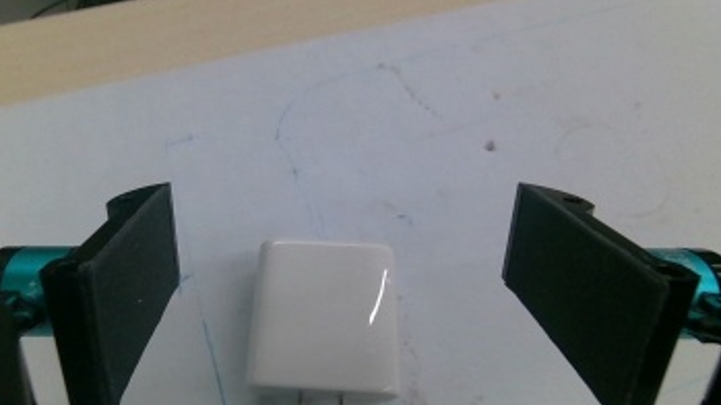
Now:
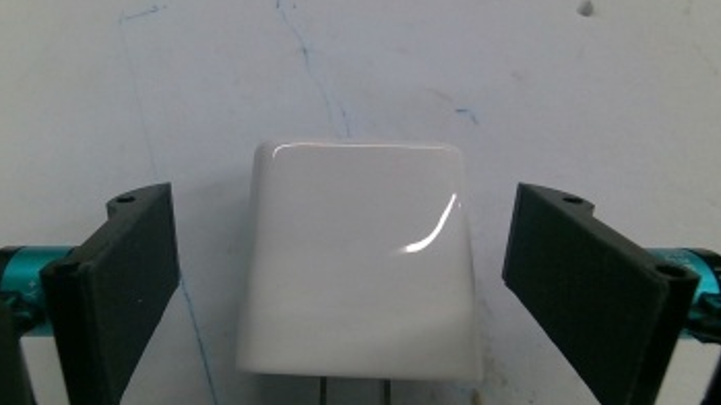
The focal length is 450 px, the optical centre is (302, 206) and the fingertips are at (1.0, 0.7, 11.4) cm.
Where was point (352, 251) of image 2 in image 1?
[320, 311]
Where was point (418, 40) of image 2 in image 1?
[374, 165]
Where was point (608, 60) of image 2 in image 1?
[503, 183]
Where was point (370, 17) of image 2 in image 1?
[341, 148]
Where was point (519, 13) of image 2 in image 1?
[444, 148]
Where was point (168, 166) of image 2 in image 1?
[197, 249]
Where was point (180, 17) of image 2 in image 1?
[209, 144]
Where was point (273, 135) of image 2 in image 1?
[272, 231]
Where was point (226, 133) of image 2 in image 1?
[239, 227]
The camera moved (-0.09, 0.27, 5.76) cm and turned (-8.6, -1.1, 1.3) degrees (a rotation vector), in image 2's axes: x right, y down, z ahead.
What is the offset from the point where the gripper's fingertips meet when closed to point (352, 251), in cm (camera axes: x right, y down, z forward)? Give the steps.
Match in image 1: (320, 311)
Lens distortion: small
Corrected for the turn = (320, 311) rotated by (8.6, 1.1, -1.3) degrees = (330, 241)
Parallax in x = 330 − 352 = -22 px
Pixels from centre = 330 − 302 = 28 px
Depth = (focal length × move right − pixels from centre × move ahead) ÷ parallax = (450 × (-0.09) − 28 × 5.76) ÷ (-22) = (-40.5 − 161.28) ÷ (-22) = -201.78 ÷ (-22) = 9.2 cm
Right of the camera = (x − centre x) × depth ÷ focal length = (352 − 302) × 9.2 ÷ 450 = 1.0 cm
Down from the camera = (y − centre y) × depth ÷ focal length = (251 − 206) × 9.2 ÷ 450 = 0.9 cm
Offset = (right, down, depth) − fingertips = (1.0, 0.9, 9.2) − (1.0, 0.7, 11.4) = (0.0, 0.2, -2.2) cm
Is that point where the fingertips would close? yes
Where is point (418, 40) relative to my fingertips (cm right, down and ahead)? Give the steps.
Match in image 1: (374, 165)
Lens distortion: small
Corrected for the turn = (374, 165) rotated by (8.6, 1.1, -1.3) degrees = (383, 93)
Parallax in y = 93 − 40 = 53 px
Pixels from centre = 93 − 206 = -113 px
Depth = (focal length × move down − pixels from centre × move ahead) ÷ parallax = (450 × 0.27 − (-113) × 5.76) ÷ 53 = (121.5 − (-650.88)) ÷ 53 = 772.38 ÷ 53 = 14.6 cm
Right of the camera = (x − centre x) × depth ÷ focal length = (418 − 302) × 14.6 ÷ 450 = 3.8 cm
Down from the camera = (y − centre y) × depth ÷ focal length = (40 − 206) × 14.6 ÷ 450 = -5.4 cm
Offset = (right, down, depth) − fingertips = (3.8, -5.4, 14.6) − (1.0, 0.7, 11.4) = (2.8, -6.1, 3.2) cm
Is that point where the fingertips would close? no
